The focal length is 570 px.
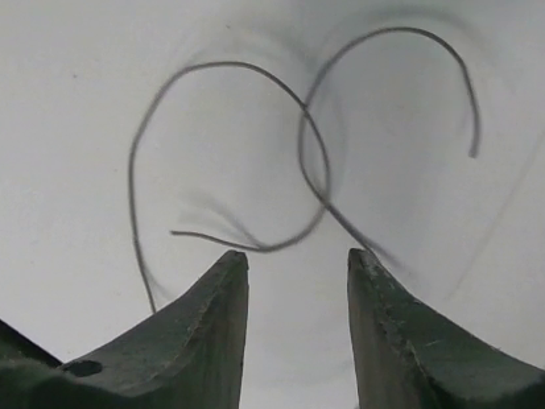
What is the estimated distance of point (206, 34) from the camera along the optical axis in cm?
24.5

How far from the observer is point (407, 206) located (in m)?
0.227

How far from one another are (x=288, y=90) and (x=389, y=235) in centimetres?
7.3

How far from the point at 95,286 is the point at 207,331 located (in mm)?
208

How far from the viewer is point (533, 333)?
218 millimetres

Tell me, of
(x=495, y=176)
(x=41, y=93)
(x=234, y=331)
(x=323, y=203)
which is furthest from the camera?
(x=41, y=93)

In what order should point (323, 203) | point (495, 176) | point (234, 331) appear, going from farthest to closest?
point (323, 203) → point (495, 176) → point (234, 331)

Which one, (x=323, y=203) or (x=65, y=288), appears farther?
(x=65, y=288)

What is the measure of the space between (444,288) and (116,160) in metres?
0.158

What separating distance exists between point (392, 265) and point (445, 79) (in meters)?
0.077

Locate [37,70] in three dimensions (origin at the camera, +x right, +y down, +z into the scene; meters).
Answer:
(-0.112, -0.064, 0.276)

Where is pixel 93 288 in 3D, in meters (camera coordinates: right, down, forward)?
(-0.088, 0.041, 0.283)

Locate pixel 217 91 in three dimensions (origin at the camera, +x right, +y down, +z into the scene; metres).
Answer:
(-0.024, -0.049, 0.247)

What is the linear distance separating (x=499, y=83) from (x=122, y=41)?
0.163m

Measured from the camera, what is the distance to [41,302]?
0.295m

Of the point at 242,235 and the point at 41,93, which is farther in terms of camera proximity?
the point at 41,93

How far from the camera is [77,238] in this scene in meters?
0.282

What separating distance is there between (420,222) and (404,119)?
1.64 inches

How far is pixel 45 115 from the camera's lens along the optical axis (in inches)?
10.94

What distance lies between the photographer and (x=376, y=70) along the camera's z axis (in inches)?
8.79

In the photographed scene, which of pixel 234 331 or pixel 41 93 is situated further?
pixel 41 93

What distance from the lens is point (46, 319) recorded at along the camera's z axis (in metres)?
0.296

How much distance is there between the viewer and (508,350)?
222 millimetres
